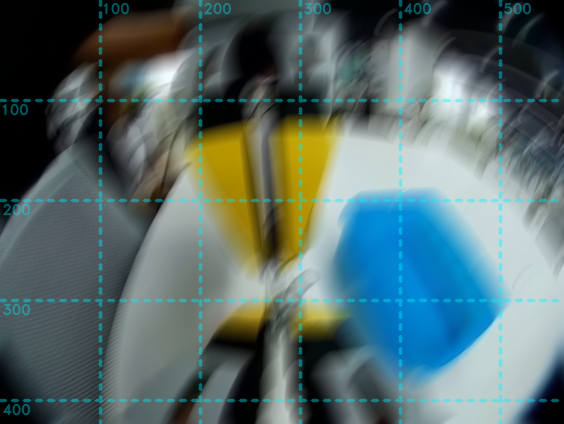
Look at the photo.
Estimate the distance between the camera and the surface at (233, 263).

about 19.3 cm

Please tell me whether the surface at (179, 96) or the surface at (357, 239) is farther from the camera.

the surface at (357, 239)

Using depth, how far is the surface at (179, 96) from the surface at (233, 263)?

about 16.2 cm

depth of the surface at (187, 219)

about 24.3 cm

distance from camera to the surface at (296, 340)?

about 7.2 cm

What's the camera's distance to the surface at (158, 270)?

about 17.9 cm

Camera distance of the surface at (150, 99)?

about 276.2 cm

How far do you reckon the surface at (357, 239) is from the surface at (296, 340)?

about 12.0 cm

